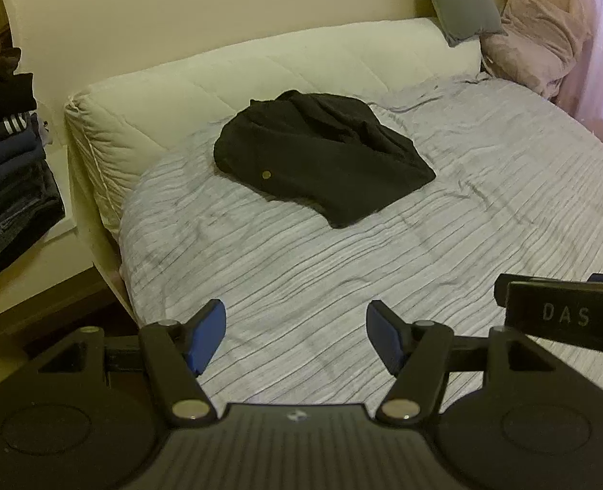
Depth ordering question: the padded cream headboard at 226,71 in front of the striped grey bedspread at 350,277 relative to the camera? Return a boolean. False
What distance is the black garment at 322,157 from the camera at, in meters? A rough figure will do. 0.69
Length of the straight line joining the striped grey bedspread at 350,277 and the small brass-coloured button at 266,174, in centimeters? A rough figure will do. 25
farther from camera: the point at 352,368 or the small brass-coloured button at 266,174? small brass-coloured button at 266,174
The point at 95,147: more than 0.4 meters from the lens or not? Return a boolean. True
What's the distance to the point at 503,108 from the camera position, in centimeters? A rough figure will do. 105
